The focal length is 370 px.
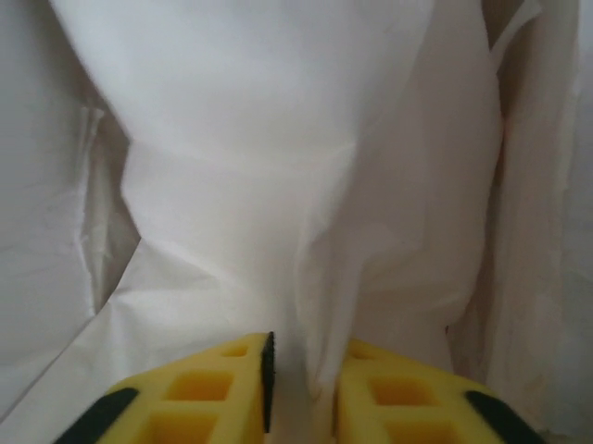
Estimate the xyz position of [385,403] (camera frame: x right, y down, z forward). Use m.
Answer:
(0.018, 0.036, 0.071)

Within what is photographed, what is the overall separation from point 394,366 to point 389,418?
0.055ft

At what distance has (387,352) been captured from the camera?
8.0 centimetres

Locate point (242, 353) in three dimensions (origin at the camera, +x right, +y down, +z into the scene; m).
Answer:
(-0.012, 0.029, 0.081)

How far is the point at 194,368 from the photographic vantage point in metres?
0.072

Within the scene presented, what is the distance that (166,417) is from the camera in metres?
0.059

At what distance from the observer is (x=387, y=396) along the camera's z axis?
0.071 meters

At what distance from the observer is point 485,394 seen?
0.064 metres

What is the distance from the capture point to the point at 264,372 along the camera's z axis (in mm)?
78

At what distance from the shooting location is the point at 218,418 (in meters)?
0.057

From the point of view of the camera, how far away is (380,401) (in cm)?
7.0

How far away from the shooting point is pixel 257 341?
84 mm

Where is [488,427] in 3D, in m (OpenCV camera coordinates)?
(0.030, 0.031, 0.055)
